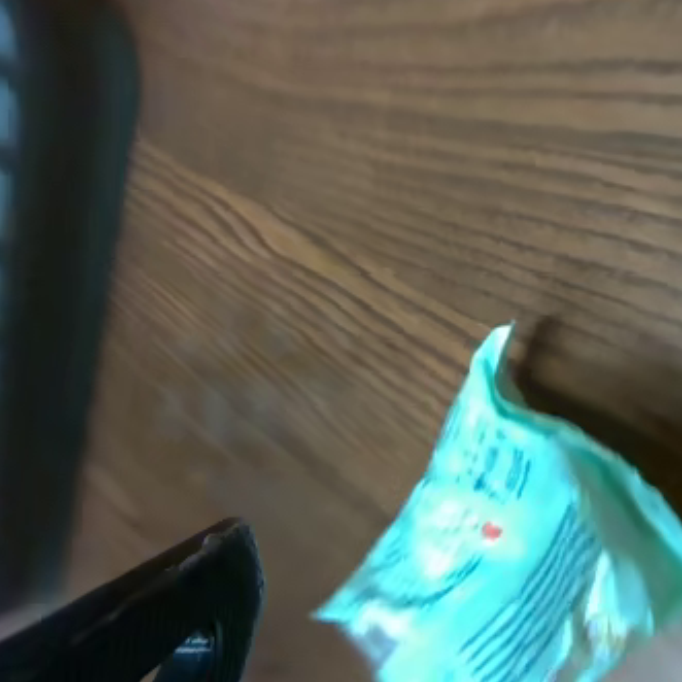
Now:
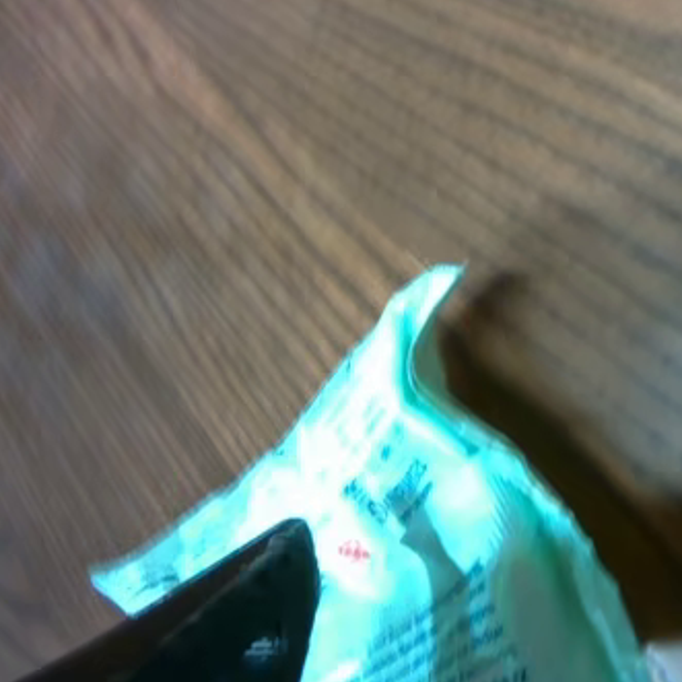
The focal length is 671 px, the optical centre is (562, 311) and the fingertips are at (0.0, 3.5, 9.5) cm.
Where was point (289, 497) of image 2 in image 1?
[439, 504]
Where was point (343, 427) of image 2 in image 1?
[463, 444]
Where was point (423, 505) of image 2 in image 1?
[527, 480]
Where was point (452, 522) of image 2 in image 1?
[547, 486]
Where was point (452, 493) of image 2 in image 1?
[542, 465]
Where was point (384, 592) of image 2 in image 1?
[516, 554]
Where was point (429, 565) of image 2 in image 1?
[540, 524]
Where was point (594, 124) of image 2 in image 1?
[577, 201]
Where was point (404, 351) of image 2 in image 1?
[490, 382]
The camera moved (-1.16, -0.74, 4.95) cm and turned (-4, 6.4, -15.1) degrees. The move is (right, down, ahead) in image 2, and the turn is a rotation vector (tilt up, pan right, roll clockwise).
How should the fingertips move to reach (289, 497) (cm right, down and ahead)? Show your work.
In image 1: (439, 504)
Lens distortion: small
Corrected for the turn = (439, 504) rotated by (4, -6.4, 15.1) degrees = (322, 411)
Parallax in y = 411 - 497 = -86 px
Pixels from centre = 411 - 311 = 100 px
Depth = (focal length × move down - pixels from centre × move ahead) / parallax = (671 × (-0.74) - 100 × 4.95) / (-86) = (-496.54 - 495) / (-86) = -991.54 / (-86) = 11.5 cm
Right of the camera = (x - centre x) × depth / focal length = (289 - 562) × 11.5 / 671 = -4.7 cm
Down from the camera = (y - centre y) × depth / focal length = (497 - 311) × 11.5 / 671 = 3.2 cm
Offset = (right, down, depth) - fingertips = (-4.7, 3.2, 11.5) - (0.0, 3.5, 9.5) = (-4.7, -0.3, 2.0) cm
Between the fingers? no
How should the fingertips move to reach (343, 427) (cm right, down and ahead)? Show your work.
In image 1: (463, 444)
Lens distortion: small
Corrected for the turn = (463, 444) rotated by (4, -6.4, 15.1) degrees = (361, 359)
Parallax in y = 359 - 427 = -68 px
Pixels from centre = 359 - 311 = 48 px
Depth = (focal length × move down - pixels from centre × move ahead) / parallax = (671 × (-0.74) - 48 × 4.95) / (-68) = (-496.54 - 237.6) / (-68) = -734.14 / (-68) = 10.8 cm
Right of the camera = (x - centre x) × depth / focal length = (343 - 562) × 10.8 / 671 = -3.5 cm
Down from the camera = (y - centre y) × depth / focal length = (427 - 311) × 10.8 / 671 = 1.9 cm
Offset = (right, down, depth) - fingertips = (-3.5, 1.9, 10.8) - (0.0, 3.5, 9.5) = (-3.5, -1.6, 1.3) cm
Between the fingers? no
